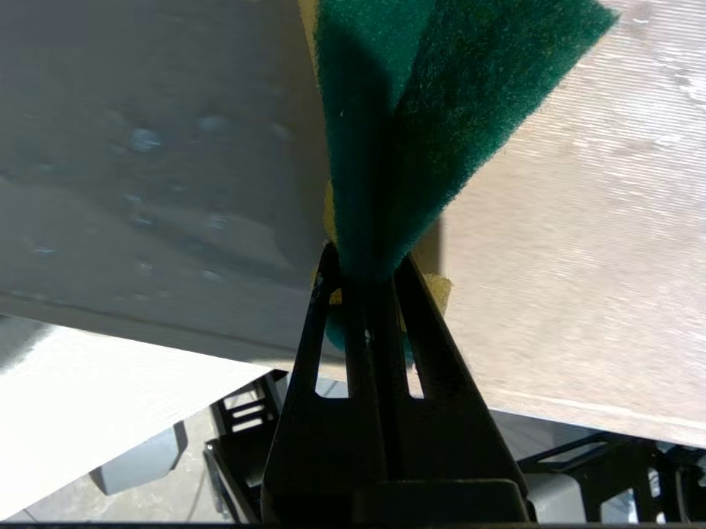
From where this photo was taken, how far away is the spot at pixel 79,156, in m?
About 0.194 m.

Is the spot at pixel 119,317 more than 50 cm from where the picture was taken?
Nope.

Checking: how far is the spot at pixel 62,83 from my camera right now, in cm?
About 18.5 cm.

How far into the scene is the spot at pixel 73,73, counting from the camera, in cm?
About 18.3 cm.

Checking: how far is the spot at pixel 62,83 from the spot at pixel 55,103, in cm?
About 0.9 cm.

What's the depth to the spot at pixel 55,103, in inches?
About 7.4 in.

